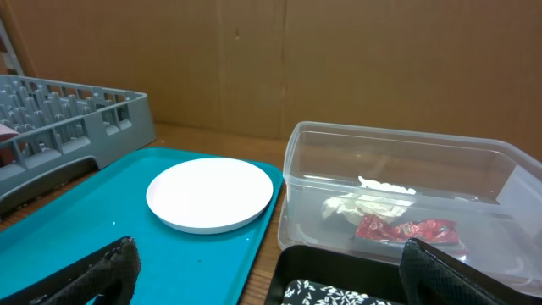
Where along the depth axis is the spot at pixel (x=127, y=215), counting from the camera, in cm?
about 38.3 centimeters
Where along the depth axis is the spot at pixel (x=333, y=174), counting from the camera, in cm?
about 47.9 centimeters
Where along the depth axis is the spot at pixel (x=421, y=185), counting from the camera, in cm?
about 45.5 centimeters
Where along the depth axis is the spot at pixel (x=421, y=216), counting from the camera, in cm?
about 28.0 centimeters
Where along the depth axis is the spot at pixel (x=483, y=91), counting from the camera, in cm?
about 49.6 centimeters
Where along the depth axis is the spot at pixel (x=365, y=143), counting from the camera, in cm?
about 44.4 centimeters
